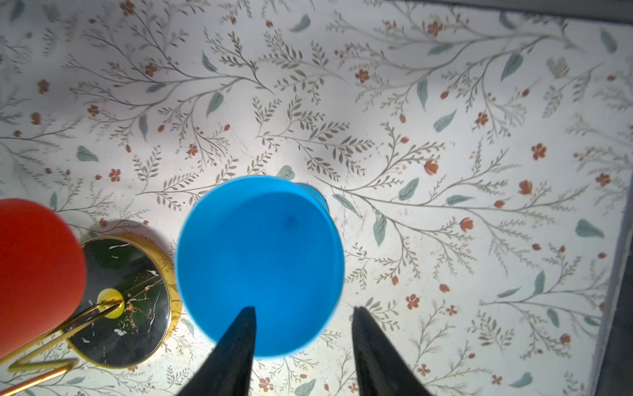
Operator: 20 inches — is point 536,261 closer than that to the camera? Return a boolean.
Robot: True
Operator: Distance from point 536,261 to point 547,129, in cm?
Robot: My estimate is 14.0 centimeters.
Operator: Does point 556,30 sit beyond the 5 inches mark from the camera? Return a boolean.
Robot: True
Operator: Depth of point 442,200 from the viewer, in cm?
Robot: 25.8 centimeters, roughly.
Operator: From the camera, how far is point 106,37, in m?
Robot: Close to 0.277 meters.
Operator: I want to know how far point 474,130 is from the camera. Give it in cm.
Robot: Close to 25.3 centimeters.
